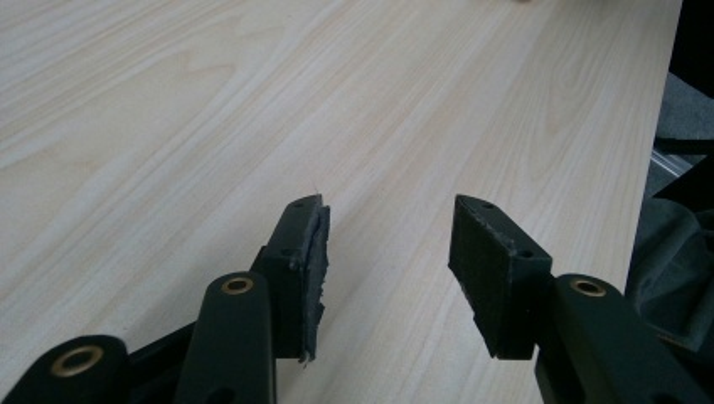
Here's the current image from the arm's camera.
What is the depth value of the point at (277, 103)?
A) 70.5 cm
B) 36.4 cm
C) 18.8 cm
C) 18.8 cm
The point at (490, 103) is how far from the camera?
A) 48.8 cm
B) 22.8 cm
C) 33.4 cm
B) 22.8 cm
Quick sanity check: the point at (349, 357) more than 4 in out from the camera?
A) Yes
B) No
A) Yes
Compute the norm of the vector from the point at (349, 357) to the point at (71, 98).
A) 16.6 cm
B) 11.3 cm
A) 16.6 cm
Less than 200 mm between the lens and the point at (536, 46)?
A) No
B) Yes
A) No
